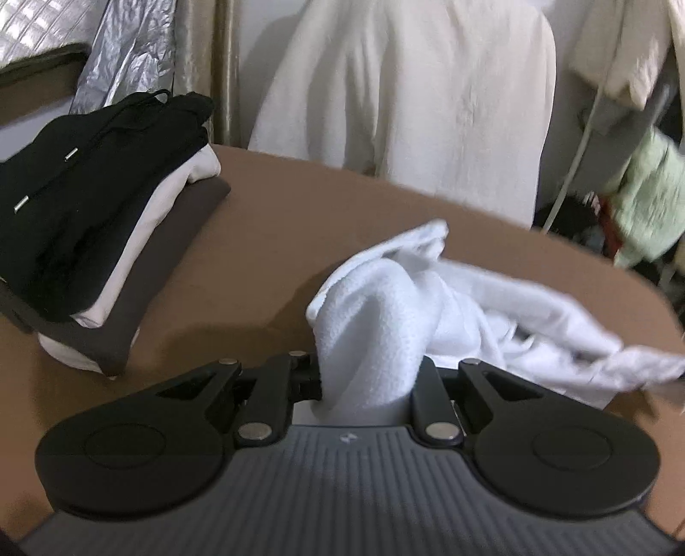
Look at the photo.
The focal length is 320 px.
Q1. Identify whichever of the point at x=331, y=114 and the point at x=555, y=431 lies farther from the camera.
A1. the point at x=331, y=114

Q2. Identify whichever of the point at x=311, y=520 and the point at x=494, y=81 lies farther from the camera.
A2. the point at x=494, y=81

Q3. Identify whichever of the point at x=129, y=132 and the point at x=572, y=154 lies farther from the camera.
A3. the point at x=572, y=154

